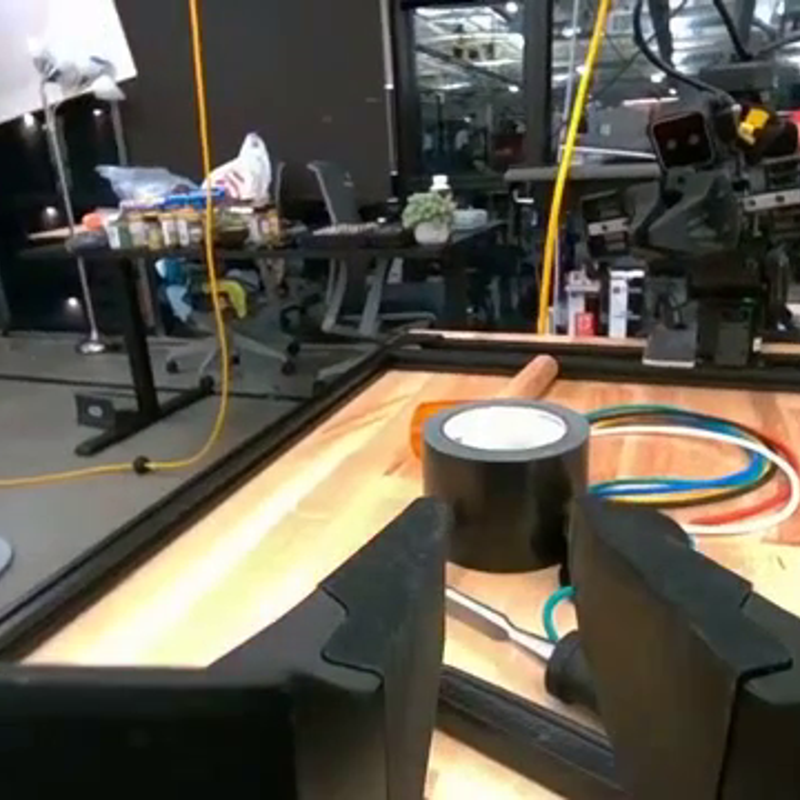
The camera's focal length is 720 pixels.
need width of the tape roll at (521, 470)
roughly 9.6 cm
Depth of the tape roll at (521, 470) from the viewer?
roughly 40.3 cm
